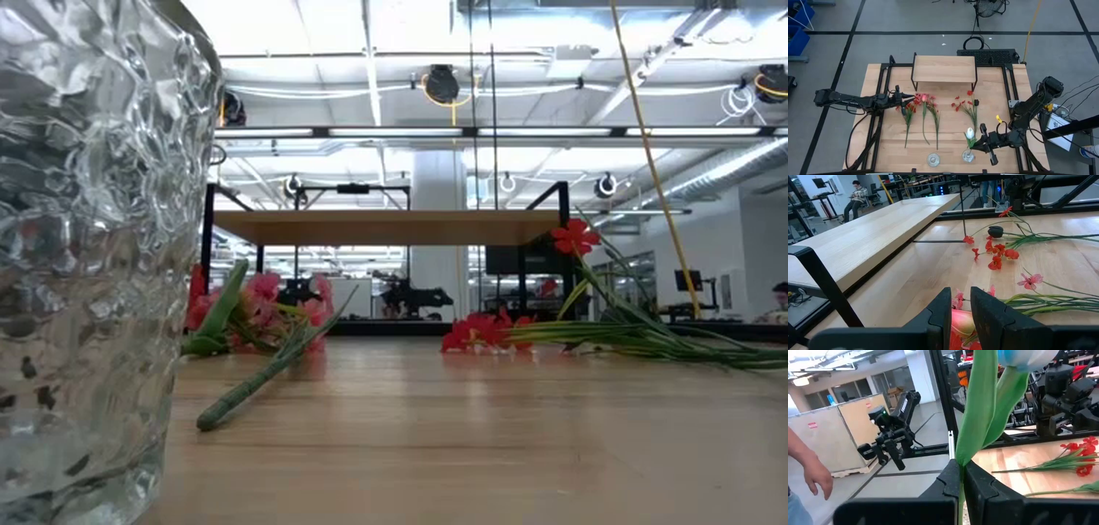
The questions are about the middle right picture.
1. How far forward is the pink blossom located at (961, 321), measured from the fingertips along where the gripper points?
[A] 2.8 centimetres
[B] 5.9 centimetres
B
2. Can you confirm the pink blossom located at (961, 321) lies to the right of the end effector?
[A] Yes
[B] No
A
